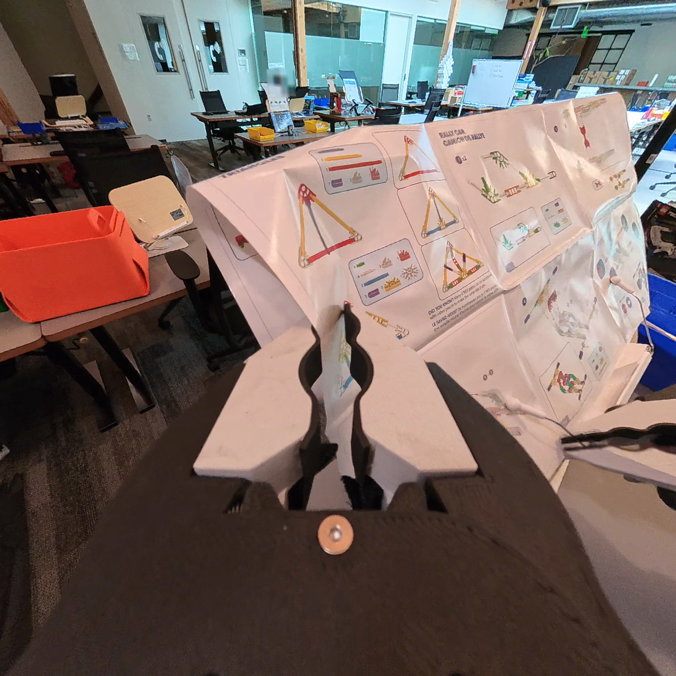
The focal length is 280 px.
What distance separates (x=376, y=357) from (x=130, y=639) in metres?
0.080

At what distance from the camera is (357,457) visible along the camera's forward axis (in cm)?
7.5

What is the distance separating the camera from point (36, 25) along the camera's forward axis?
15.579 feet

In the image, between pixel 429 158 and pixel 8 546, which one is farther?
pixel 8 546

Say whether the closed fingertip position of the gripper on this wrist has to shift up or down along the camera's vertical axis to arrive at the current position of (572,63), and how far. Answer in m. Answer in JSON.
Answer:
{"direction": "up", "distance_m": 4.624}

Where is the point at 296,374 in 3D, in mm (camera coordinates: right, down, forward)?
(-13, 12, 90)

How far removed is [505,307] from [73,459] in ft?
6.277

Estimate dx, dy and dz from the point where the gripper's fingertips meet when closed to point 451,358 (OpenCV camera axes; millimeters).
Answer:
(78, 29, 44)

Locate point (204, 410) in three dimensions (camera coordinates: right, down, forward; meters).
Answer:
(-0.037, 0.020, 0.078)

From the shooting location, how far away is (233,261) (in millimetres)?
139

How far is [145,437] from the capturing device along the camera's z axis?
145.6 centimetres

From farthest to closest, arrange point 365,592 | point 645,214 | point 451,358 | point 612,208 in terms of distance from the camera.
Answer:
point 645,214, point 612,208, point 451,358, point 365,592

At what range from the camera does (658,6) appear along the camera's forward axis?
4.572m

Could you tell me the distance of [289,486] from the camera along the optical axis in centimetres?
7.3

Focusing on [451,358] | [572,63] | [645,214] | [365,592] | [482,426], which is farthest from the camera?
[572,63]

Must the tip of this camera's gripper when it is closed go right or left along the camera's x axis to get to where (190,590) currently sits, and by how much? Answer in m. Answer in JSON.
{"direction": "left", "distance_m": 0.022}

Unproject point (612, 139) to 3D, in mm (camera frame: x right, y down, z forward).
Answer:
(352, -254, 363)

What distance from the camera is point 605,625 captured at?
0.140ft

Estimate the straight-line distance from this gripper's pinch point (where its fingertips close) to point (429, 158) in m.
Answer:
0.136

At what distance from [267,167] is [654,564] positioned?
22.04 inches

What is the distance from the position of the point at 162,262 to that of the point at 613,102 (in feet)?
5.191

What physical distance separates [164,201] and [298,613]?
5.706ft

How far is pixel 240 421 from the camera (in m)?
0.074

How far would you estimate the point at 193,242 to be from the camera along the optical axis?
61.05 inches

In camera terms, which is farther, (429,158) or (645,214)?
(645,214)

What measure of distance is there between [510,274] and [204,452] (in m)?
0.255

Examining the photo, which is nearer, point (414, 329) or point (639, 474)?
point (414, 329)
